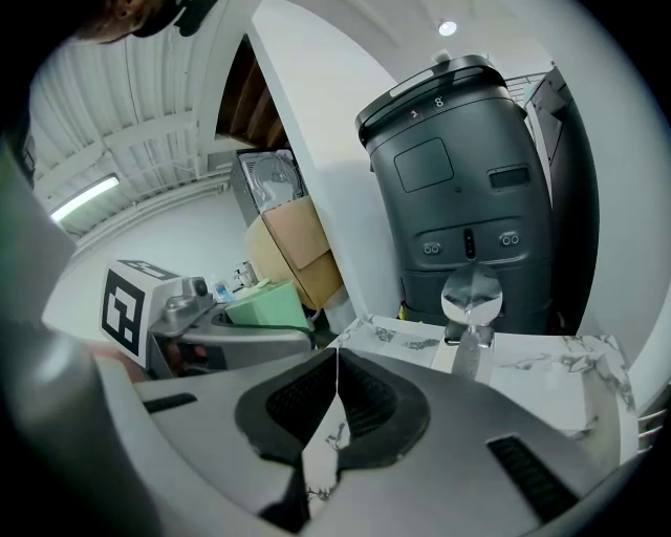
What depth does the camera see the spot at pixel (220, 198) at?
253 cm
Of the spot at pixel (370, 361) and the dark grey bin at (461, 177), which sits deeper in the scene?
the dark grey bin at (461, 177)
If I'm looking through this camera, how far away is the spot at pixel (355, 140)?
69 cm
Depth to the spot at pixel (347, 185), please.
64 cm
Tell me the distance from the viewpoint to the spot at pixel (461, 221).
36 cm
More than 20 cm between the camera and the spot at pixel (361, 339)? Yes or no?
yes
How much distance separates the camera from the spot at pixel (417, 217)?
45 cm
